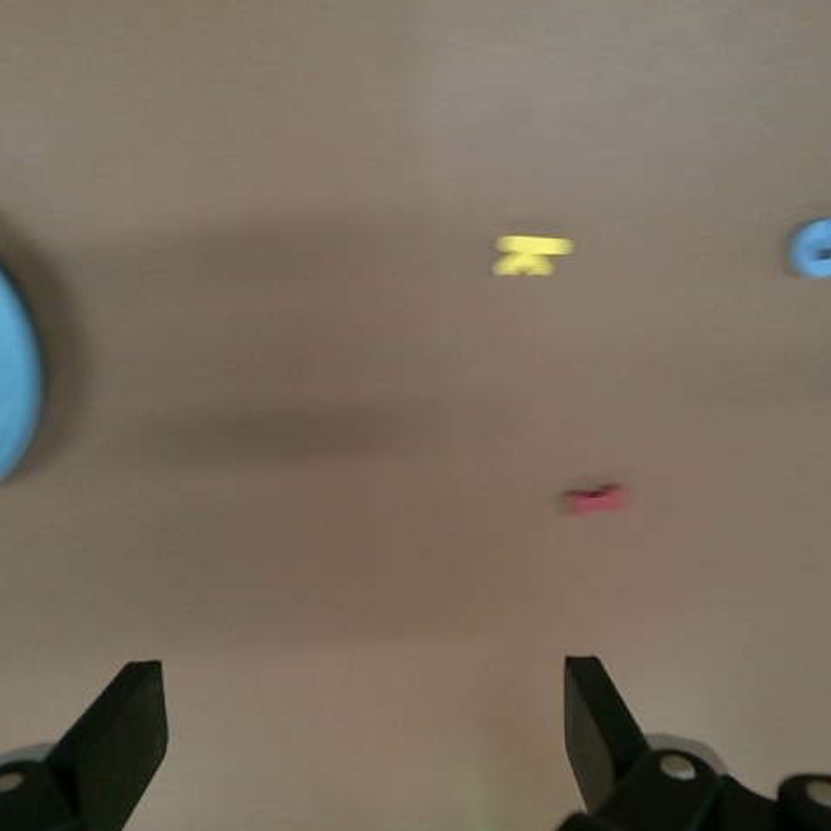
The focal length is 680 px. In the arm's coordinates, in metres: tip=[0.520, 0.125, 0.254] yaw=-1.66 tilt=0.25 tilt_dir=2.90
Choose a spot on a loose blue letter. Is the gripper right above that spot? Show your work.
Loose blue letter: pixel (824, 246)
Spot straight below the gripper: (401, 370)
Offset right in the image ≈ 0.233 m
Offset up in the image ≈ 0.072 m
Image right, in the arm's axes = (cos(yaw), sin(yaw)) = (cos(-1.66), sin(-1.66)) = (-0.089, -0.996)
Image up, in the arm's axes = (-sin(yaw), cos(yaw)) = (0.996, -0.089)
Move = offset right × image right + offset up × image up = 0.233 × (-0.089, -0.996) + 0.072 × (0.996, -0.089) = (0.051, -0.238) m
Goal = tip + move = (0.520, 0.125) + (0.051, -0.238) = (0.571, -0.113) m
Length of the move = √(0.051² + (-0.238)²) = 0.243 m
Lined up (within 0.02 m)? 0.243 ≥ 0.02, so no
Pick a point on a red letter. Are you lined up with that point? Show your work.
Red letter: pixel (593, 500)
Spot straight below the gripper: (401, 370)
Offset right in the image ≈ 0.120 m
Offset up in the image ≈ -0.086 m
Image right, in the arm's axes = (cos(yaw), sin(yaw)) = (cos(-1.66), sin(-1.66)) = (-0.089, -0.996)
Image up, in the arm's axes = (-sin(yaw), cos(yaw)) = (0.996, -0.089)
Move = offset right × image right + offset up × image up = 0.120 × (-0.089, -0.996) + (-0.086) × (0.996, -0.089) = (-0.096, -0.112) m
Goal = tip + move = (0.520, 0.125) + (-0.096, -0.112) = (0.424, 0.013) m
Length of the move = √((-0.096)² + (-0.112)²) = 0.148 m
Lined up (within 0.02 m)? 0.148 ≥ 0.02, so no
